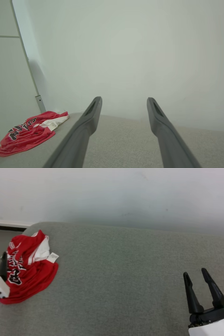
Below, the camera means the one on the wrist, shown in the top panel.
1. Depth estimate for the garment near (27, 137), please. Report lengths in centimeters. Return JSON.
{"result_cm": 40.5}
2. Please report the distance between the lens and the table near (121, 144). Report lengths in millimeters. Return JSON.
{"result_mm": 310}
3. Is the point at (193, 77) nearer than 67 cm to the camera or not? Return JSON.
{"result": true}
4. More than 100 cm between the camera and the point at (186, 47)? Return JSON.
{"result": false}
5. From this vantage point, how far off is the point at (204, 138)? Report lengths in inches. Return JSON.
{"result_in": 10.9}
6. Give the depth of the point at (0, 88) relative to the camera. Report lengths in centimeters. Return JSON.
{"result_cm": 90.0}
